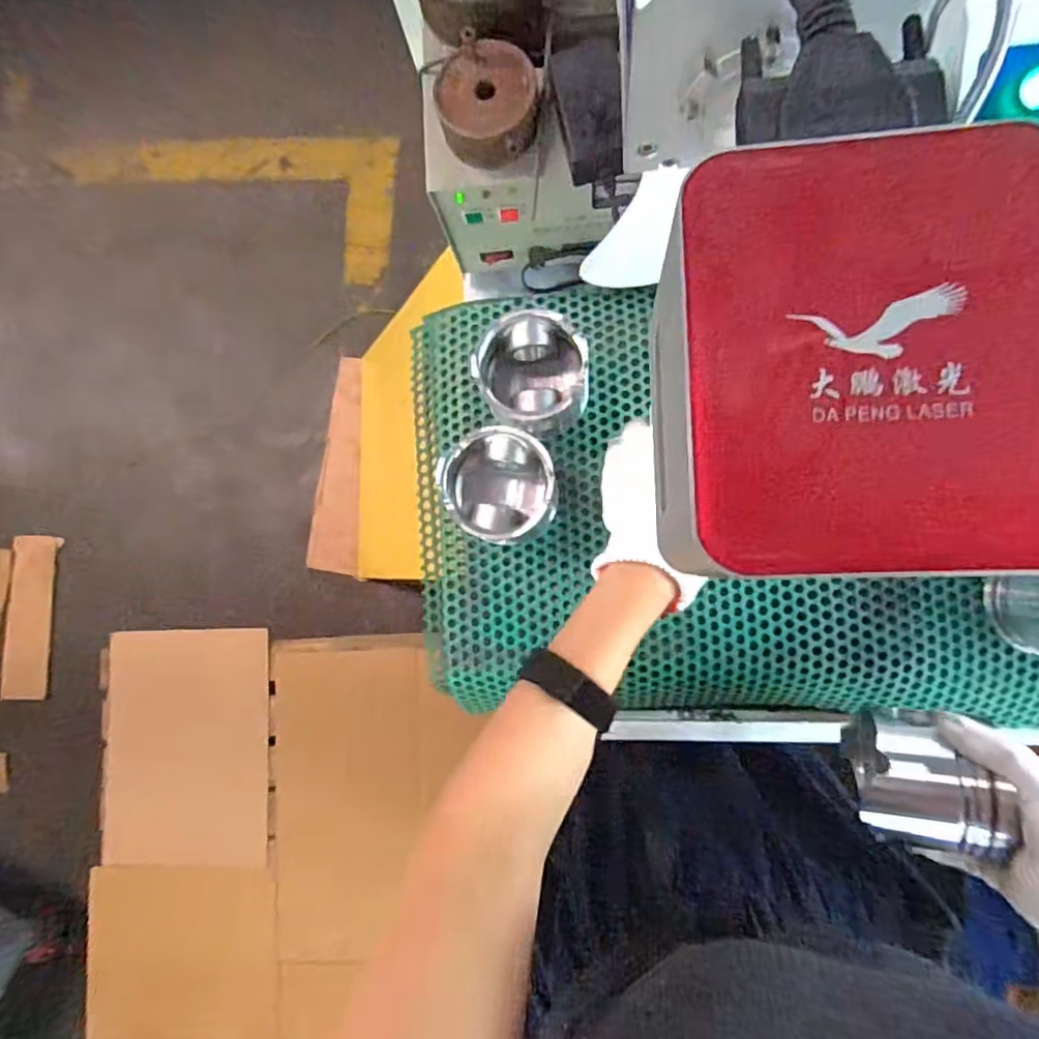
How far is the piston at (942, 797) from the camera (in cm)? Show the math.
Opposite edges: (844, 753), (1016, 795)
Physical size ~ 12.7 cm
Size in the image = sqrt((1016 - 844)**2 + (795 - 753)**2) = 177 px
Focal length ~ 620 px
Depth = focal length * physical size / size in the image = 620 * 12.7 / 177 = 44.5 cm
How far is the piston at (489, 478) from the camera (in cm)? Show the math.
Opposite edges: (435, 480), (556, 480)
Physical size ~ 10.4 cm
Size in the image = 556 - 435 = 121 px
Depth = focal length * physical size / size in the image = 620 * 10.4 / 121 = 53.3 cm
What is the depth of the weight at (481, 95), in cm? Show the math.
Opposite edges: (485, 38), (485, 169)
Physical size ~ 9.6 cm
Size in the image = 169 - 38 = 131 px
Depth = focal length * physical size / size in the image = 620 * 9.6 / 131 = 45.4 cm
